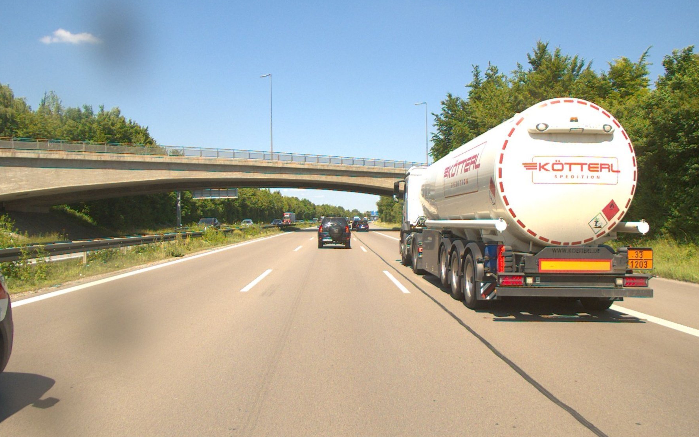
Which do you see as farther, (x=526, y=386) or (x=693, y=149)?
(x=693, y=149)

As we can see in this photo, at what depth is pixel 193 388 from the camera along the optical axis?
19.2 ft

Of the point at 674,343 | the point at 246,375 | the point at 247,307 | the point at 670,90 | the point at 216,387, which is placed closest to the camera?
the point at 216,387

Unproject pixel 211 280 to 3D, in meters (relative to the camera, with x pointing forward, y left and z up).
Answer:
(16.04, 3.49, -1.50)

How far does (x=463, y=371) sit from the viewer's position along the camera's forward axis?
6557 millimetres

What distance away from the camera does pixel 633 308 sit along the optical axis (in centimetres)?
1005

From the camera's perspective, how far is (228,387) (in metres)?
5.89

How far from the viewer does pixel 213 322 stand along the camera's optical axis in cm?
950

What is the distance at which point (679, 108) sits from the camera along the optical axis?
953 inches

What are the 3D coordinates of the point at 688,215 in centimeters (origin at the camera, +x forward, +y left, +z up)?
(2472, -1321, 10)

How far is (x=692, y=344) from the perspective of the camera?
811 centimetres

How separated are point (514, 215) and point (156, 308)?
20.2 ft

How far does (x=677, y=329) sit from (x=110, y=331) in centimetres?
813

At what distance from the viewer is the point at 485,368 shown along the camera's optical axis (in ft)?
22.2

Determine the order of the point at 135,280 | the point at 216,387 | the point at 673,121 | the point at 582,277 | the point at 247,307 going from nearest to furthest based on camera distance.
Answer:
the point at 216,387, the point at 582,277, the point at 247,307, the point at 135,280, the point at 673,121

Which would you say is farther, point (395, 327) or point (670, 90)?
point (670, 90)

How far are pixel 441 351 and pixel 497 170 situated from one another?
3485mm

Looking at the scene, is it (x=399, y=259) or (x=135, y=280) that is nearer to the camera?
(x=135, y=280)

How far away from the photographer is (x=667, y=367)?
22.6ft

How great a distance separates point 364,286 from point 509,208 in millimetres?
5943

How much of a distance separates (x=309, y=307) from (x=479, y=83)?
176ft

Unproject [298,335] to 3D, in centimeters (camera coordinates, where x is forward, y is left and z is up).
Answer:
(855, 69, -149)

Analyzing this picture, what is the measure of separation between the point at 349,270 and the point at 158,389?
45.3 ft
